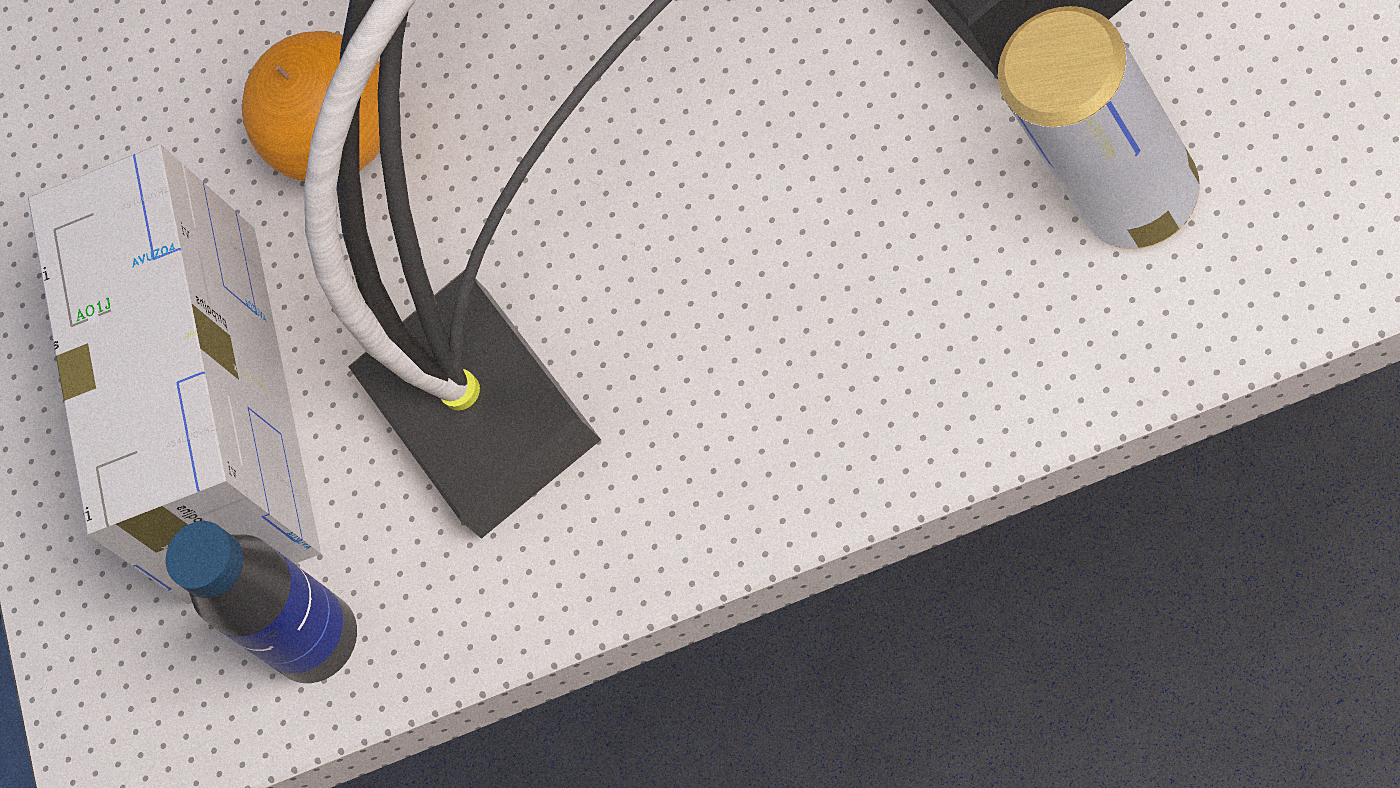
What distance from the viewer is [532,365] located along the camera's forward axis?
1773 millimetres

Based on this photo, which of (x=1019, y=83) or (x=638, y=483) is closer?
(x=1019, y=83)

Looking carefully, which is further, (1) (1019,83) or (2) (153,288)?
(2) (153,288)

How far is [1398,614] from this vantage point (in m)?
2.454

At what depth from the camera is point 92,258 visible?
1790 millimetres

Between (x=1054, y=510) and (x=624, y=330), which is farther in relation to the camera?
(x=1054, y=510)

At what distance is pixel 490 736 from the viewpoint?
2.639 m

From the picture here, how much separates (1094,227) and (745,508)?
193mm

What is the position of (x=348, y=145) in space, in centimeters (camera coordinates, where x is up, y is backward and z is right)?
(10.3, -167.4, -14.6)

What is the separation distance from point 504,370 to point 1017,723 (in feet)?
2.685

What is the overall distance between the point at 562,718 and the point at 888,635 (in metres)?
0.225

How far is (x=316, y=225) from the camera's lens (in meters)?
1.677

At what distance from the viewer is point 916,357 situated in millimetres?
1741

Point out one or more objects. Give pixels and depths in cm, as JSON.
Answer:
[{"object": "bottle", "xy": [263, 601], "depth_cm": 171.2}, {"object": "can", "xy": [1099, 126], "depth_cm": 161.6}]

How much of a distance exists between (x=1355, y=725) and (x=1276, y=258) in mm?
798

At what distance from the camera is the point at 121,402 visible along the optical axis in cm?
175.6

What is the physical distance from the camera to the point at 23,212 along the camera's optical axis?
193.5 cm

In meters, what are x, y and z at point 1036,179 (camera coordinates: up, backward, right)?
(0.093, -1.752, 0.146)
